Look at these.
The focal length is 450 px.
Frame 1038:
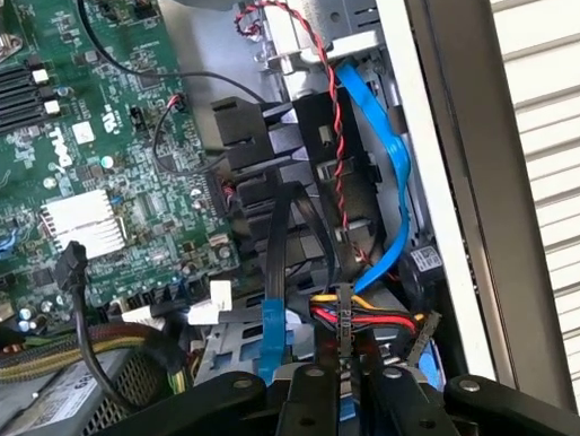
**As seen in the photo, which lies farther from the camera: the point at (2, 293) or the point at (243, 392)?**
point at (2, 293)

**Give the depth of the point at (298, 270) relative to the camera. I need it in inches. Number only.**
10.3

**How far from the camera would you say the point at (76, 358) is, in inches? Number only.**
9.8

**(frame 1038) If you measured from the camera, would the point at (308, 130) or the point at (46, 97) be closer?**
point at (308, 130)

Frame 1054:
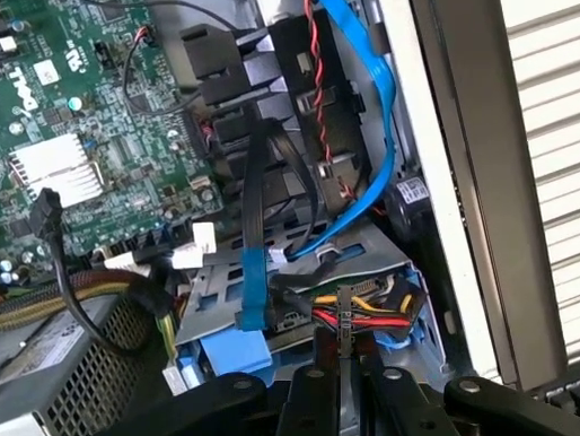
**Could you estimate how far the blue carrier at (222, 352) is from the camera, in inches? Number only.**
7.8

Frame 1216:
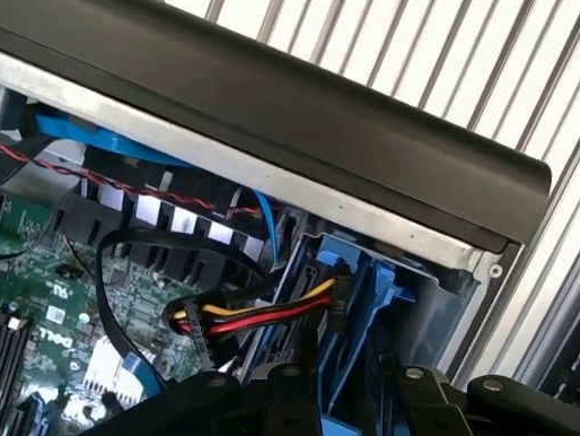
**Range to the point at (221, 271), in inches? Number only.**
9.7

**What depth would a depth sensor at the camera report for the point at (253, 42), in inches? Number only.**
6.3

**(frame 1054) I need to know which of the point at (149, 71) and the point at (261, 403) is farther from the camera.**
point at (149, 71)

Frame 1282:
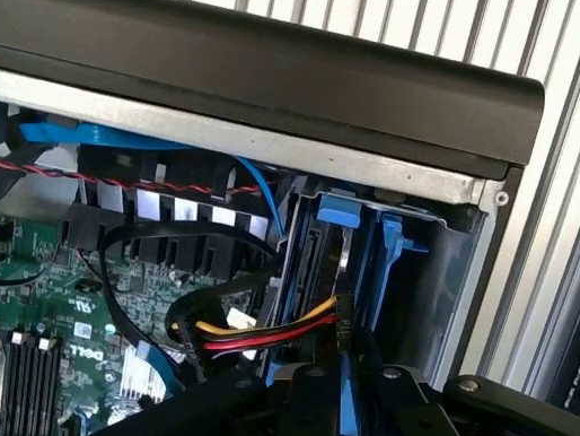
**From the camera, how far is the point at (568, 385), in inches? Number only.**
12.8

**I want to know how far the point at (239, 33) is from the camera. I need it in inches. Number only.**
5.9

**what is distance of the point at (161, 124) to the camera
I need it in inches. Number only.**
6.2

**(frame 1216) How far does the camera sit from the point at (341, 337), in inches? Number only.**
9.0

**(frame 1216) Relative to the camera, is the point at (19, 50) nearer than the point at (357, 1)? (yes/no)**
yes

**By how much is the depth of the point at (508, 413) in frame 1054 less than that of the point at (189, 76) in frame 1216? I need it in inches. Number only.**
2.6

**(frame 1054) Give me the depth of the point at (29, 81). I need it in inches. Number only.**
11.5

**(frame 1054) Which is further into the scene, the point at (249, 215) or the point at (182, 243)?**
point at (182, 243)

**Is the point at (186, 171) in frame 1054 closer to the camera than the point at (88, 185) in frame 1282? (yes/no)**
no

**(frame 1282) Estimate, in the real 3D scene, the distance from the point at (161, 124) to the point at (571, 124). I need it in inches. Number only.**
11.4

